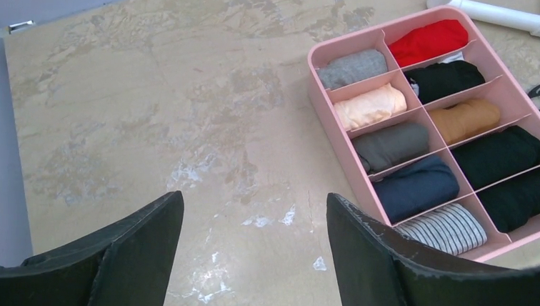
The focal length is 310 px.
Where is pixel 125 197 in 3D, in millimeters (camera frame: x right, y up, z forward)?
(-198, -61, 421)

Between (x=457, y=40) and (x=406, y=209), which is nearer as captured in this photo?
(x=406, y=209)

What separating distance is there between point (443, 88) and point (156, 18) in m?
0.464

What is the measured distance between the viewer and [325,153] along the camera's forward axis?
44.2cm

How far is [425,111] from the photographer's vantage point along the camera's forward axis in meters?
0.388

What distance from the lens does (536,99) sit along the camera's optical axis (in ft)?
1.542

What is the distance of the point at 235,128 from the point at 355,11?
0.296 m

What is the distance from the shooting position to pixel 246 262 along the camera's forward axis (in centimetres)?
39.4

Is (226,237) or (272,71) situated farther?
(272,71)

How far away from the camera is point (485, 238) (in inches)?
13.56

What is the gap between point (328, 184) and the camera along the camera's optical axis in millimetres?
427

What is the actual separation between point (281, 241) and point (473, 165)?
0.826ft

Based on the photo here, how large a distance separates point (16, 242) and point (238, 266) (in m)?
0.294

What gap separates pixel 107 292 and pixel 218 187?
34.8 centimetres

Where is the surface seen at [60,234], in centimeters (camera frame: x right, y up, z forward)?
(-27.8, -10.7, 40.5)

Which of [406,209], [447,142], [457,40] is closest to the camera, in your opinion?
[406,209]

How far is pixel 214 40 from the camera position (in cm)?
50.6

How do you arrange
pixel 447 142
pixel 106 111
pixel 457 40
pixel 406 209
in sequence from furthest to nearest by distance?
pixel 106 111 → pixel 457 40 → pixel 447 142 → pixel 406 209

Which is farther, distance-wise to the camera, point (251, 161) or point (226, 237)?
point (251, 161)

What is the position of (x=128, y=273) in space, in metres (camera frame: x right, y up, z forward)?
(-0.042, -0.035, 0.090)

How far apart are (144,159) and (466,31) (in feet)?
1.587

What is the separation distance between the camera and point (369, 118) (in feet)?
1.309

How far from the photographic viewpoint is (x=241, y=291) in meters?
0.384
